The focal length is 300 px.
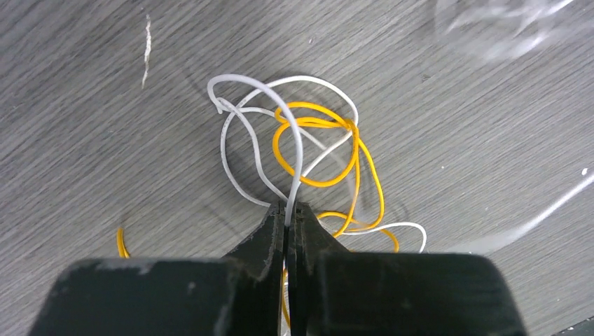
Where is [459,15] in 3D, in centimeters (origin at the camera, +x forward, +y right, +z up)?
(12.2, 6.6, 6.2)

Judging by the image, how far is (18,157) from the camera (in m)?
0.12

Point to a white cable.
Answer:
(297,136)

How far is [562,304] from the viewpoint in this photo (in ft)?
0.83

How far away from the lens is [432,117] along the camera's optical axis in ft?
0.47

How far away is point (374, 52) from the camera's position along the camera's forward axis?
4.85 inches

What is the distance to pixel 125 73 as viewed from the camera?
0.11 metres

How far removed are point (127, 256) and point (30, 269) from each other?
0.05 metres

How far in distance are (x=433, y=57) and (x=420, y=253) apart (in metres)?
0.12

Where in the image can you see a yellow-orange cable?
(374, 172)

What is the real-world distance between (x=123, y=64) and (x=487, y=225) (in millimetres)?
213

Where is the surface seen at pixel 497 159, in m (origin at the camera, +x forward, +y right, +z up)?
(0.163, 0.109, 0.005)

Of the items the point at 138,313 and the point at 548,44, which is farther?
the point at 548,44

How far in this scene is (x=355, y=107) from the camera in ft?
0.44

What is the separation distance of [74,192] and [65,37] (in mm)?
65

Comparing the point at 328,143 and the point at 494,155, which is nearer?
the point at 328,143

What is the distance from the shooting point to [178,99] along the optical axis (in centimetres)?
12.0

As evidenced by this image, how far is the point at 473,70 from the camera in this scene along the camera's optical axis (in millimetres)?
135

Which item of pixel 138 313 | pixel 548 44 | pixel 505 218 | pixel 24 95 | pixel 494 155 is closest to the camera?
pixel 138 313
